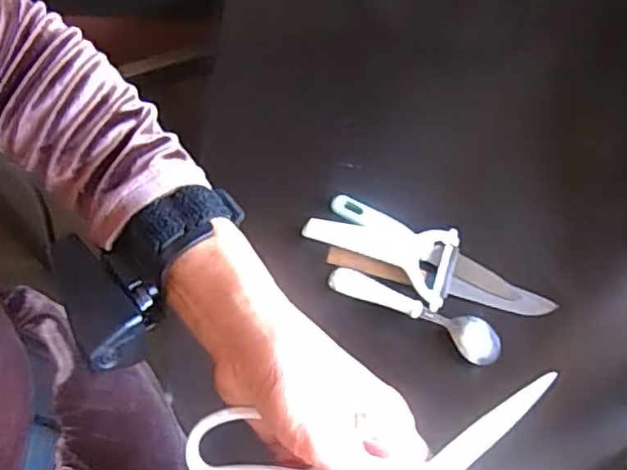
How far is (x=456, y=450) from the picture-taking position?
31.0 cm

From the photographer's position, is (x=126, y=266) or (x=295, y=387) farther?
(x=126, y=266)

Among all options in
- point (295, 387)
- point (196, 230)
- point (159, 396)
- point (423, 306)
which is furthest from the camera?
point (423, 306)

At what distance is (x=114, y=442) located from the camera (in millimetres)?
366

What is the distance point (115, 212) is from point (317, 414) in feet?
0.47

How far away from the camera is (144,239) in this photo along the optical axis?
0.32 m

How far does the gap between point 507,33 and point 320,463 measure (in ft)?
2.15

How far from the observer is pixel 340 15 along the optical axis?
0.81 metres

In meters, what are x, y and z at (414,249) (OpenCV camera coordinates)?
(0.089, 0.013, 0.568)

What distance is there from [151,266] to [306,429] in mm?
112

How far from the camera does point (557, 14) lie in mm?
760

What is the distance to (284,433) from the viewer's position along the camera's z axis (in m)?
0.28

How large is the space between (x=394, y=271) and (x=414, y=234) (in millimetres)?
39

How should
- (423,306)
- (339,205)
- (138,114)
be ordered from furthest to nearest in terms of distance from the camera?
(339,205), (423,306), (138,114)

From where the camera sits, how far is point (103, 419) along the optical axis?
37.0cm

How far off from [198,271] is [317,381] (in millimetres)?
78

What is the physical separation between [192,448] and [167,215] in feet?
0.36

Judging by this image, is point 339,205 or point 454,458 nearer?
point 454,458

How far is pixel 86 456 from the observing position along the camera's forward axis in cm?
34.6

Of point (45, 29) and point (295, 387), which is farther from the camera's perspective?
point (45, 29)

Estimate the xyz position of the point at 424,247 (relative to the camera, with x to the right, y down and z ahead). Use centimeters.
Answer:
(9.8, 1.1, 57.1)

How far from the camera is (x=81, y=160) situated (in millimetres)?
341

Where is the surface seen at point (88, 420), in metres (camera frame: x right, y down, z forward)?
(-0.125, 0.103, 0.362)
